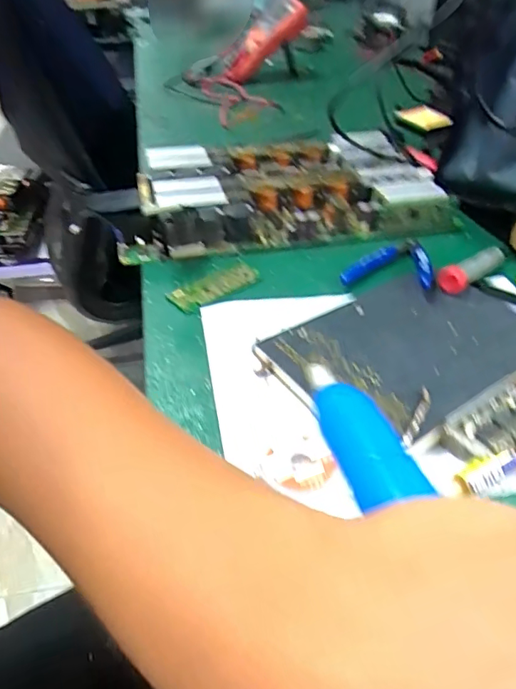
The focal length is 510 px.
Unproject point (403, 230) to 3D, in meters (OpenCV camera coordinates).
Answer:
(0.155, -0.122, 0.547)

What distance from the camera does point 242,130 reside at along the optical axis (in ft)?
2.697

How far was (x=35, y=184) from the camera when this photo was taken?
1669mm

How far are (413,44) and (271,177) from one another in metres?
0.911

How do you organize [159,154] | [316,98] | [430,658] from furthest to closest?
[316,98] > [159,154] > [430,658]

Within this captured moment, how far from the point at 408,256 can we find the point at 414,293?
74mm

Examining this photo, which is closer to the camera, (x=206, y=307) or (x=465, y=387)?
(x=465, y=387)

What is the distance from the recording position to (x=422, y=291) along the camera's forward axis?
0.453 meters

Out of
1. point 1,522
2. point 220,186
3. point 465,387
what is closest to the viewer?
point 465,387

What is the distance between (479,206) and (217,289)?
320 mm

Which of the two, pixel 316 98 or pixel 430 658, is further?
pixel 316 98

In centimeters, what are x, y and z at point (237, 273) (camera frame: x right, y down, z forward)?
(-1.9, -6.7, 48.1)

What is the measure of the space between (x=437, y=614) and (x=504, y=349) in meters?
0.329

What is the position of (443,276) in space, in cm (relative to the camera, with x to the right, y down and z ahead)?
(16.2, -5.9, 44.8)

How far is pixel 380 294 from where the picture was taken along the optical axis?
0.460 m

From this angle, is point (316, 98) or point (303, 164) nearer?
point (303, 164)

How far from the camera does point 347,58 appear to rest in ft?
3.839

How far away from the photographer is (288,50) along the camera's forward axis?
1.035 meters

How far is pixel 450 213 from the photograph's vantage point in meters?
0.564

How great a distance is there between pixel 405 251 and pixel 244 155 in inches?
9.19

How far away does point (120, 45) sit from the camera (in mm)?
1214

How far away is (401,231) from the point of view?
54.5 centimetres

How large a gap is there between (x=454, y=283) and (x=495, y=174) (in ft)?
0.532
